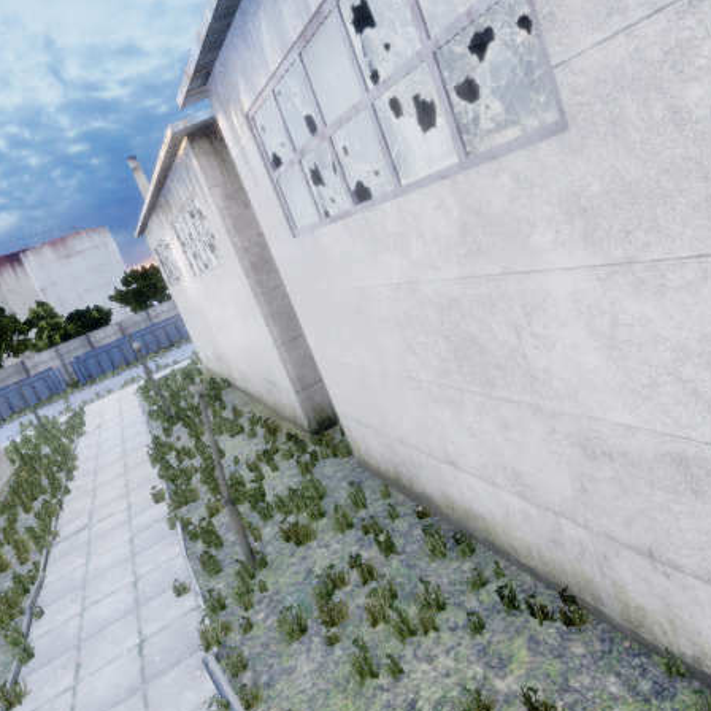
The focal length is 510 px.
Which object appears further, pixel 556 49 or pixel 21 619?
pixel 21 619

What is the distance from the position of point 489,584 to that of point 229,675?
141 inches

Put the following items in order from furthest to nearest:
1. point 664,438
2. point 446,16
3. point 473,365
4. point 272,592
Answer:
point 446,16
point 272,592
point 473,365
point 664,438

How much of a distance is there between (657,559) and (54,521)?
14653 millimetres

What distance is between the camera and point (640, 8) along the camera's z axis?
8.95 ft

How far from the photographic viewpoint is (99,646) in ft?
27.3

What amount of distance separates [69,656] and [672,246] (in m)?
10.1

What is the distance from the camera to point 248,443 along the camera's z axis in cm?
1460

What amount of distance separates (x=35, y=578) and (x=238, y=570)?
5.93m

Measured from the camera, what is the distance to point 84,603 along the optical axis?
31.6ft

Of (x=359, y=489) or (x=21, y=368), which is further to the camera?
(x=21, y=368)

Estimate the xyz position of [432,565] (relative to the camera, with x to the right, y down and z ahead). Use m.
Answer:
(1.05, 2.93, 7.41)

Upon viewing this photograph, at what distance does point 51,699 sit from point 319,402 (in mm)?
7720

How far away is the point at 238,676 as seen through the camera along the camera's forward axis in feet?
22.1

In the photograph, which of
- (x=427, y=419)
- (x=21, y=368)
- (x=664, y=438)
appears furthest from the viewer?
(x=21, y=368)

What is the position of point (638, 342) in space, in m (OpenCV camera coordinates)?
(1.99, -0.11, 3.73)

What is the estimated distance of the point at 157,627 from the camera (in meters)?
8.25

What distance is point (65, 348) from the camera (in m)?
46.0

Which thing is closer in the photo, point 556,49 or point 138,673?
point 556,49

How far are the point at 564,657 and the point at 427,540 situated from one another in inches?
89.5

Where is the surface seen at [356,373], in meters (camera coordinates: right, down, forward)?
(-0.02, 0.29, 8.65)

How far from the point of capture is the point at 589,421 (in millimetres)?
4506

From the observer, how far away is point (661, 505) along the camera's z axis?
427 cm
